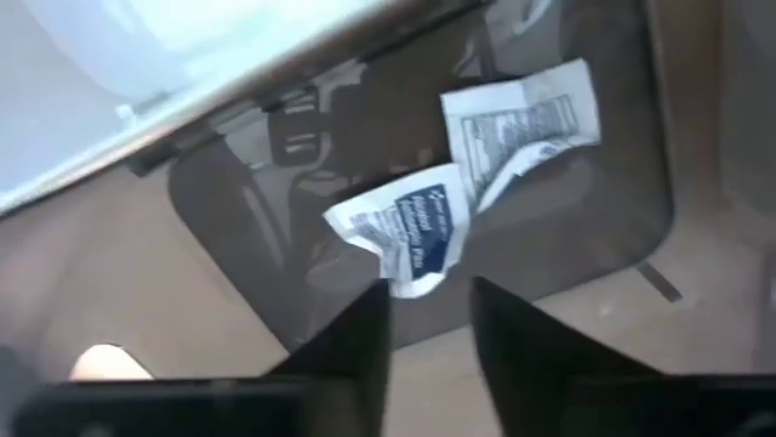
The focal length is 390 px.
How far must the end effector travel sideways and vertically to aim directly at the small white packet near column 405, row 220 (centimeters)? 0.5 centimeters left; 0.8 centimeters up.
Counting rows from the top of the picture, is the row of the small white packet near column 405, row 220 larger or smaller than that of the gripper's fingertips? Smaller.
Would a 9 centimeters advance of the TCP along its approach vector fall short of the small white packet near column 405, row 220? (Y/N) N.
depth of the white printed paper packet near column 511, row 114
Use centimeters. Approx. 13.2 centimeters.
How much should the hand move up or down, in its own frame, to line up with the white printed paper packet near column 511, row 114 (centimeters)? 4.4 centimeters up.
